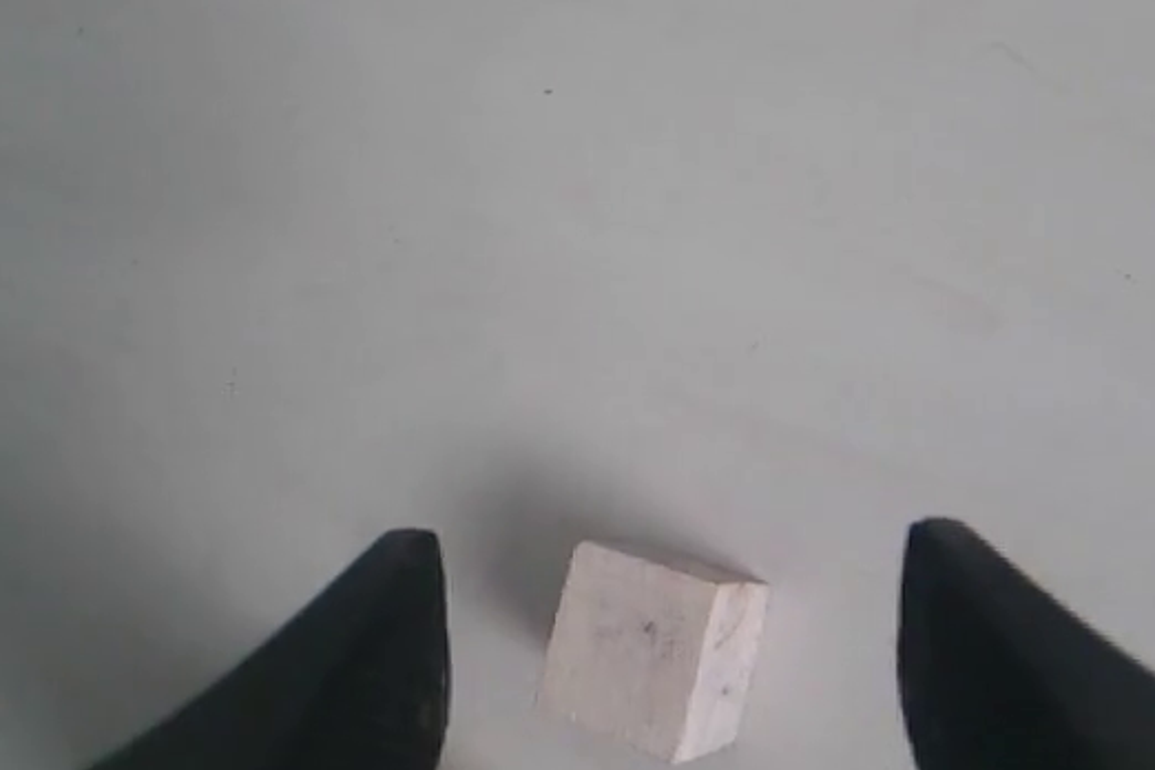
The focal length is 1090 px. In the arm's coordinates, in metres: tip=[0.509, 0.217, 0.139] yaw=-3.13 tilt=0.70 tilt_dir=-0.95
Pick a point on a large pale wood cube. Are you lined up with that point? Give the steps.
Large pale wood cube: at (656, 638)
Spot straight below the gripper: (950, 570)
Gap right in the picture ≈ -0.060 m
Gap up in the picture ≈ -0.016 m
Picture right, in the arm's axes = (cos(yaw), sin(yaw)) = (cos(-3.13), sin(-3.13)) = (-1.000, -0.012)
Picture up, in the arm's axes = (-sin(yaw), cos(yaw)) = (0.012, -1.000)
Move = gap right × picture right + gap up × picture up = -0.060 × (-1.000, -0.012) + (-0.016) × (0.012, -1.000) = (0.060, 0.017) m
New position = tip + move = (0.509, 0.217) + (0.060, 0.017) = (0.569, 0.234) m
Length of the move = √(0.060² + 0.017²) = 0.062 m
Lined up (within 0.02 m)? 0.062 ≥ 0.02, so no
